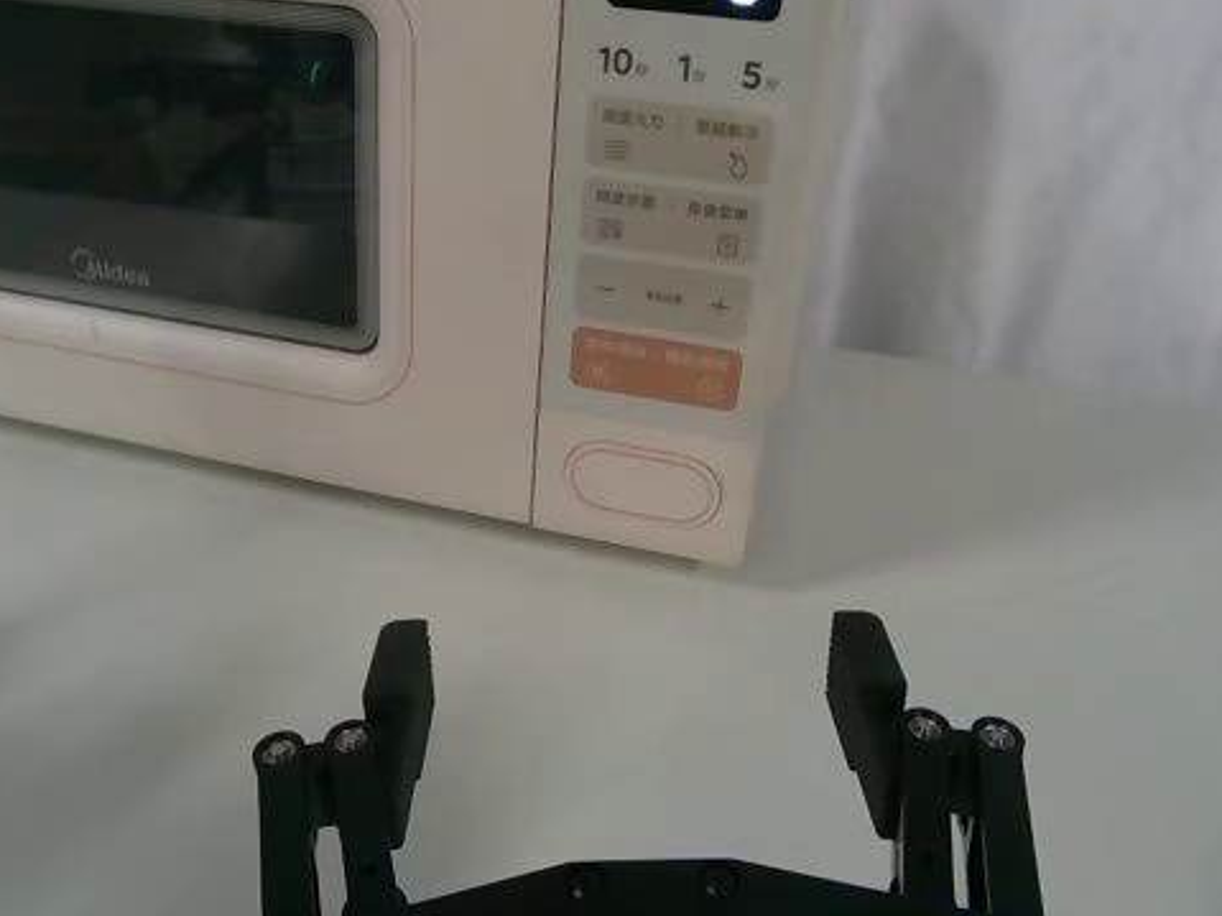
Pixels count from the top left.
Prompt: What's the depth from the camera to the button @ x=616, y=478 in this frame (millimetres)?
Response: Maybe 367 millimetres.

